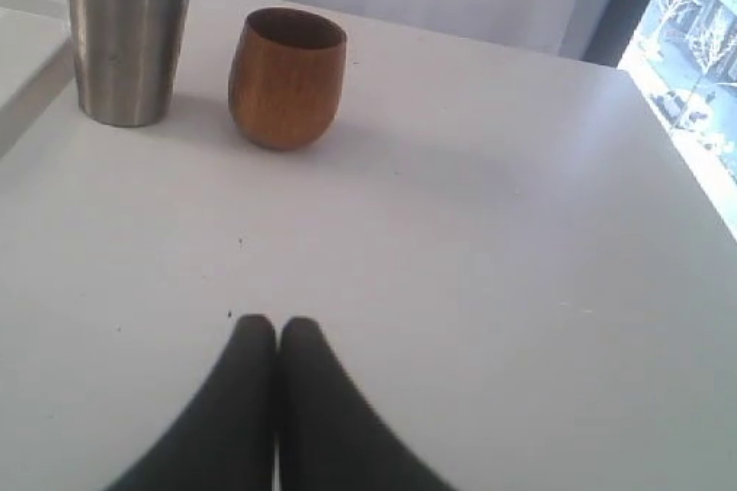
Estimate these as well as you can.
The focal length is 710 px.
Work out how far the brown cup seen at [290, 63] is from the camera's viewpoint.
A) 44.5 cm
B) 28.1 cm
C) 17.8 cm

A)

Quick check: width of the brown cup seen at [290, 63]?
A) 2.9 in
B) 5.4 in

A)

